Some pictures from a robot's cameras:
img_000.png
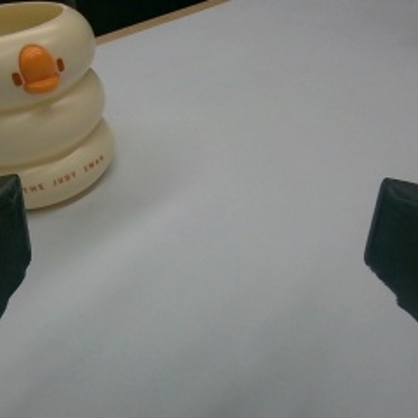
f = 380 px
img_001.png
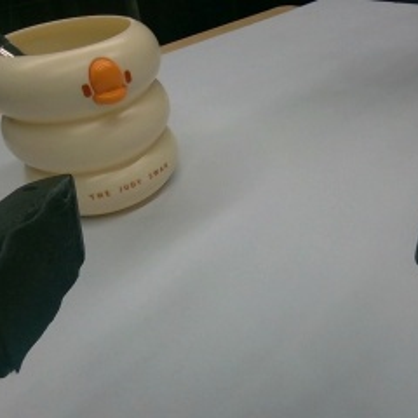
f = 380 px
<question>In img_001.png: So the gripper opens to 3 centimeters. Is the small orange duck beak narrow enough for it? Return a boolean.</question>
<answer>true</answer>
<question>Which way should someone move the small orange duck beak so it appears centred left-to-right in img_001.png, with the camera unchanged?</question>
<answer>right</answer>
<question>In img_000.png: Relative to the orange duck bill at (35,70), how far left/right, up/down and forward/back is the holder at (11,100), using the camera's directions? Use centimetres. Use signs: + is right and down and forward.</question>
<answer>(-1.4, +1.2, +0.6)</answer>
